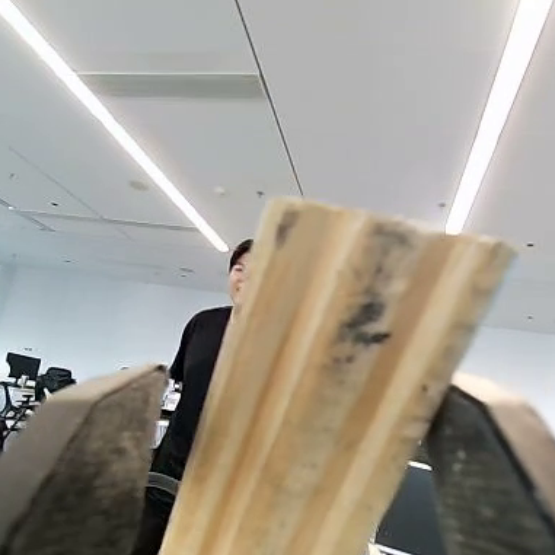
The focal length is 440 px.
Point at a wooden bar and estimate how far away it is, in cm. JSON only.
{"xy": [357, 318], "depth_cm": 7.4}
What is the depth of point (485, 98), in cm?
188.1
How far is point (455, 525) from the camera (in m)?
0.078
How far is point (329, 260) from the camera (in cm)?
7.2
